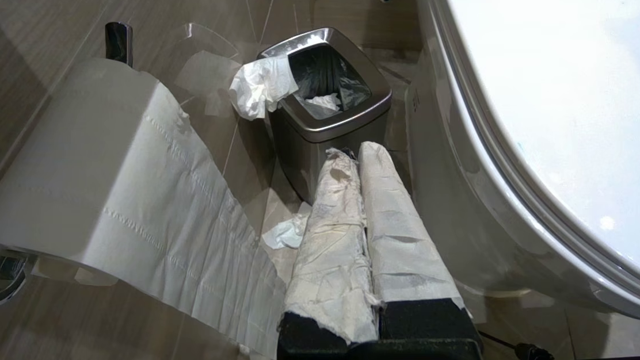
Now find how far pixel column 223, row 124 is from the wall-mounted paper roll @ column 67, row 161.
Around 41.3 centimeters.
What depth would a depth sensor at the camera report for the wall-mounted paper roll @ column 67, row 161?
Around 17.0 centimeters.
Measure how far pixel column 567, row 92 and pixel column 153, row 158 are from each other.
Around 40.9 centimeters.
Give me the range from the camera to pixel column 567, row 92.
Around 39.5 centimeters.
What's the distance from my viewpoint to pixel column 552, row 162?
Around 35.7 centimeters.
